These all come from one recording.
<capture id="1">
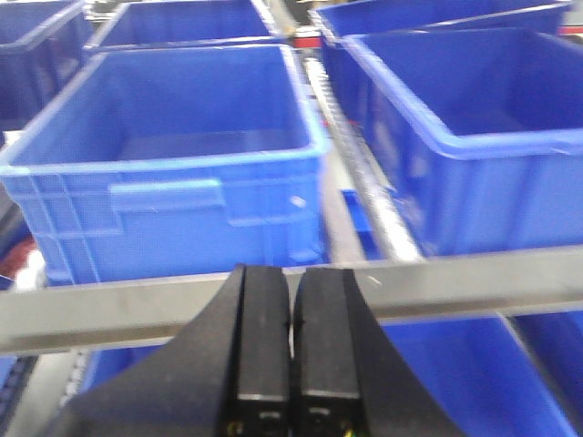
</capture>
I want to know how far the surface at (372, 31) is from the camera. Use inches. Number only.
46.3
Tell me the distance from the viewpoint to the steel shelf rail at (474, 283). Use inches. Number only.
20.3
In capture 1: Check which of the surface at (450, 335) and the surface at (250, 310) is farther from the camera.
surface at (450, 335)
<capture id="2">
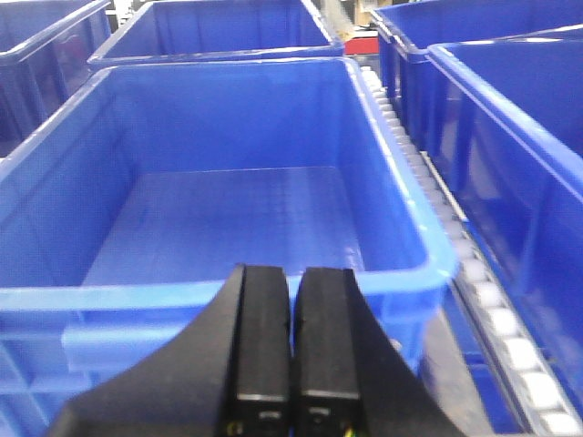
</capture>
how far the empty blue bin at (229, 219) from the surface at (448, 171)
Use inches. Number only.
11.9
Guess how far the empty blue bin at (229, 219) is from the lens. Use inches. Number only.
21.7
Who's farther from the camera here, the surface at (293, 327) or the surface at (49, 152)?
surface at (49, 152)
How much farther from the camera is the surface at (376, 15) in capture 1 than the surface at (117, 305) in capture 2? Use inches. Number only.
36.9
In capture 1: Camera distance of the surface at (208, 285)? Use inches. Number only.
19.0
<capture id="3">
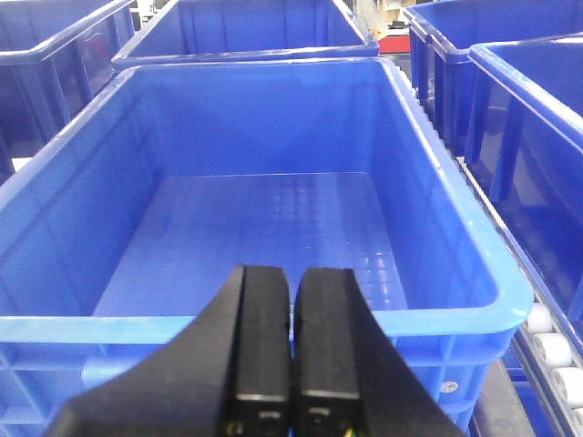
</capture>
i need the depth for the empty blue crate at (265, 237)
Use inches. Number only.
20.1
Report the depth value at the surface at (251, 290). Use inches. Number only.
4.3
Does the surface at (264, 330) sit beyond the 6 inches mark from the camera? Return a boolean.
False
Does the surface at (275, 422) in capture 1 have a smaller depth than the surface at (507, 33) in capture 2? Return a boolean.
True
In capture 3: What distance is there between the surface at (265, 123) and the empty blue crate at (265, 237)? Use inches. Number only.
6.3
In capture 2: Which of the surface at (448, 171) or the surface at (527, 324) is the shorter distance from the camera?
surface at (527, 324)
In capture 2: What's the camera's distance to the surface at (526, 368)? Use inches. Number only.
15.3
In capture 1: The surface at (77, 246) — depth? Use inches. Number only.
18.7
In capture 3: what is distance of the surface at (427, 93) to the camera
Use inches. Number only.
31.3
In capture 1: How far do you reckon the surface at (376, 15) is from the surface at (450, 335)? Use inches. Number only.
32.1
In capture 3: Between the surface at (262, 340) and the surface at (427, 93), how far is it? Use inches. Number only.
30.7
